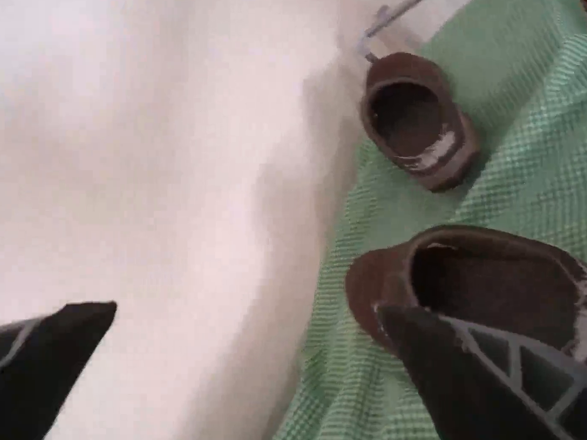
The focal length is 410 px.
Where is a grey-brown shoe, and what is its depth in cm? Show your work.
Location: (412, 117)
Edge pixels: (377, 145), (453, 102)
Apparent size = √((453 - 377)² + (145 - 102)²) = 87 px
Actual size ≈ 9.2 cm
Depth = focal length · actual size / apparent size = 410 · 9.2 / 87 = 43.4 cm
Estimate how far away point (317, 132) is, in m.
0.608
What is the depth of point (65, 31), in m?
0.446
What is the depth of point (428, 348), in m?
0.090
